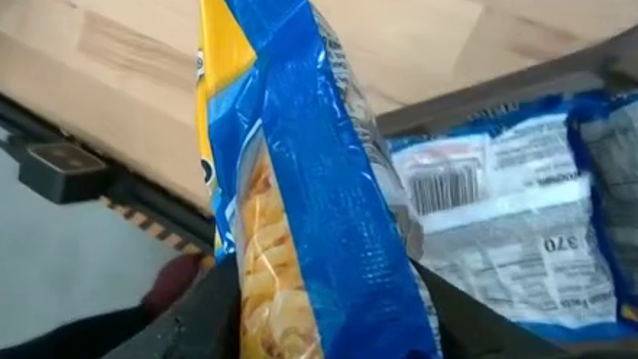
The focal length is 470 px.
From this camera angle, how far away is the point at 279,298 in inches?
2.81

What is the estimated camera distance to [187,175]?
33.8cm

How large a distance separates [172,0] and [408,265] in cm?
32.0

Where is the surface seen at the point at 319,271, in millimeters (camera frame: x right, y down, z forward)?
(0, 14, 70)

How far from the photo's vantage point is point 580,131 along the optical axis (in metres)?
0.221

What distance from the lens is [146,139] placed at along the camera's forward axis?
346mm

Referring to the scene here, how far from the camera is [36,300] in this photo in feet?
4.558

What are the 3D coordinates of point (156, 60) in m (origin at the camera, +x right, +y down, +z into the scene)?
(-0.121, -0.089, 0.337)

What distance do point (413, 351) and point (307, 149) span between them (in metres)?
0.034

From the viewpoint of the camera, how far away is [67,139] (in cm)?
36.6

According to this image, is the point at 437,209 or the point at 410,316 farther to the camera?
the point at 437,209

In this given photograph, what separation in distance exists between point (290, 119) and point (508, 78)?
21.8 centimetres

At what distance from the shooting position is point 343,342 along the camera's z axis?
66mm

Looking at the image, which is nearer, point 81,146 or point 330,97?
point 330,97

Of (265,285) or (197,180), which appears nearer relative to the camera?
(265,285)

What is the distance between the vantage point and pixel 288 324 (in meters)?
0.070

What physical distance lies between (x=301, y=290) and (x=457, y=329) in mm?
23
